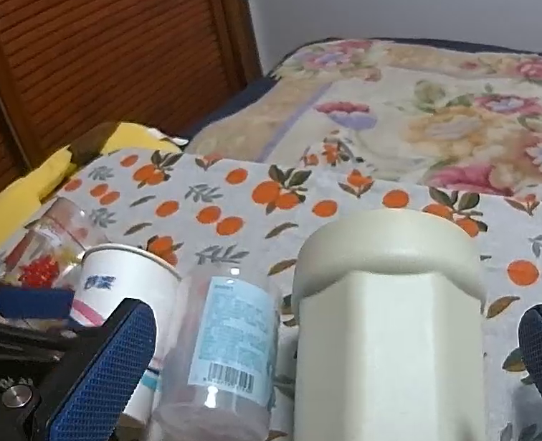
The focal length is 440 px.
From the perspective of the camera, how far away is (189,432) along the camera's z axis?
19.5cm

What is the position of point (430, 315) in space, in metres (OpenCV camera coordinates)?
(0.056, 0.035, 0.149)

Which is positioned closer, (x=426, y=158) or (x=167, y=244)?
(x=167, y=244)

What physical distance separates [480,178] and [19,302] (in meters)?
0.72

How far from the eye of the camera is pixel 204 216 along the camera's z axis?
351 mm

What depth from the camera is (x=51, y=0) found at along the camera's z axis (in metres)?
0.73

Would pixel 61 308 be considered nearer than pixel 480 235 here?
Yes

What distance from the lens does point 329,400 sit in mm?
143

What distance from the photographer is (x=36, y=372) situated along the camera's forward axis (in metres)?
0.14

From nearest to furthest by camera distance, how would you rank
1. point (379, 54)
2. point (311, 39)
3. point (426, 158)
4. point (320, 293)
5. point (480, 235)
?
point (320, 293) < point (480, 235) < point (426, 158) < point (379, 54) < point (311, 39)

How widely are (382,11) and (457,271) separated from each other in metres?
2.05

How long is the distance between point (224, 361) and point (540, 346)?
0.433 feet

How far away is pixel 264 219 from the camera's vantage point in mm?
334

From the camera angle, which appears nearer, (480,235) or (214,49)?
(480,235)

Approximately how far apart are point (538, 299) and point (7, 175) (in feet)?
2.90

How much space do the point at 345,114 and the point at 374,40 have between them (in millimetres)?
487

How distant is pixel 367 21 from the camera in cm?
195.7

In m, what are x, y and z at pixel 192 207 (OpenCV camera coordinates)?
(-0.065, -0.010, 0.364)

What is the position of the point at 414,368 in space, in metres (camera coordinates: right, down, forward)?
(0.047, 0.051, 0.138)

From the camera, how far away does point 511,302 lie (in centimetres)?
22.8

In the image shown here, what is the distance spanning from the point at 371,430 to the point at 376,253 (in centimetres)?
6.8

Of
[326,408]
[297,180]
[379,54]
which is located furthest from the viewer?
[379,54]

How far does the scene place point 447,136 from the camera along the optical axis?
2.718 feet
